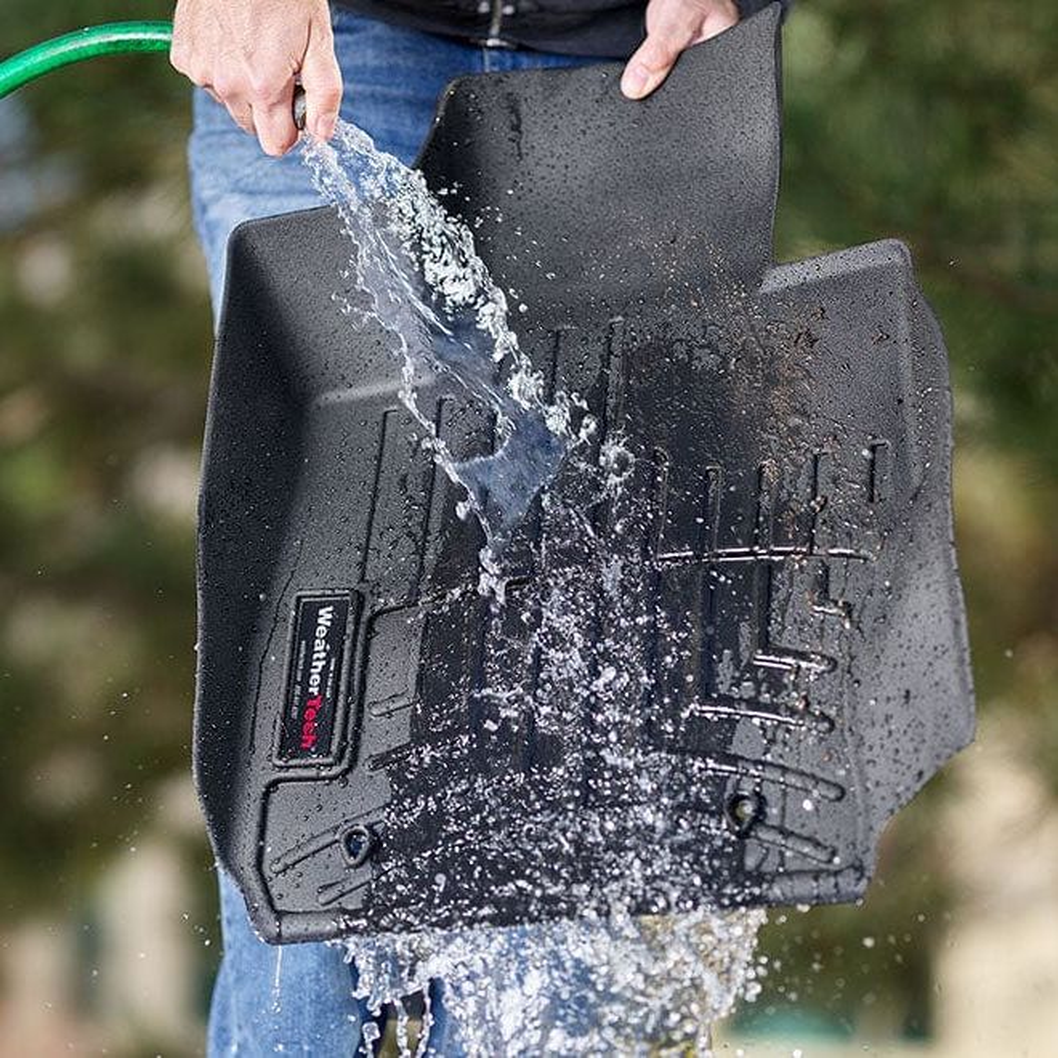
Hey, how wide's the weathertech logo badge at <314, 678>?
0.04 m, roughly.
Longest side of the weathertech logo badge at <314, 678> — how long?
About 0.12 m, I think.
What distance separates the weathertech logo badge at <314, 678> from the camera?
About 2.12 m from the camera.
